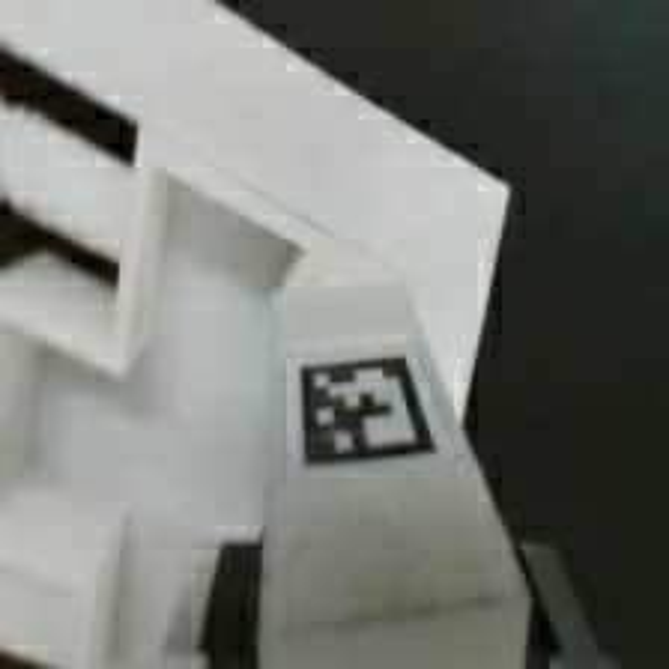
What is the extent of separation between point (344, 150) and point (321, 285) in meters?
0.020

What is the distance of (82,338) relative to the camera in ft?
0.390

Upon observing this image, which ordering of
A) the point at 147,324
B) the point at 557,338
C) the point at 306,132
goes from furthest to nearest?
the point at 557,338, the point at 147,324, the point at 306,132

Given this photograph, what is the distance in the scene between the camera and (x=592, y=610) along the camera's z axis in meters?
0.172

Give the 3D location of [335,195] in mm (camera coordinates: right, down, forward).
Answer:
(-1, -19, 119)

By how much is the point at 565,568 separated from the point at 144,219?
153 mm

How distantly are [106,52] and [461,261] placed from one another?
92 mm

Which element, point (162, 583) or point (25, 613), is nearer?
point (25, 613)

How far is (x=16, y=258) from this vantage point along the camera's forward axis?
0.140 metres

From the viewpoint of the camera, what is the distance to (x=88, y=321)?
4.88 inches

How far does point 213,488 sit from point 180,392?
2.0cm

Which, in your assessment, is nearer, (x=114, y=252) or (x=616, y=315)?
(x=114, y=252)

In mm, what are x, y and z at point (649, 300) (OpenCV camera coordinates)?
(105, -6, 160)

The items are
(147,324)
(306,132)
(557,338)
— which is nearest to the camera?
(306,132)

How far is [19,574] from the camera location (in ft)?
0.417

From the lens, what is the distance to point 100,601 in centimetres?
13.3

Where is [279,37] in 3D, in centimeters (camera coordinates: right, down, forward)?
(-1.8, -4.9, 14.0)

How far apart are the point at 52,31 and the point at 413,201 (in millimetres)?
89

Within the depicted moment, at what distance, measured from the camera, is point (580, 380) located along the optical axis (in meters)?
0.161

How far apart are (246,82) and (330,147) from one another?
0.022 meters

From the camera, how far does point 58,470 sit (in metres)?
0.148

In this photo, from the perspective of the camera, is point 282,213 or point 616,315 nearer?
point 282,213

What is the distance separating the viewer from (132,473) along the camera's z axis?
150 mm
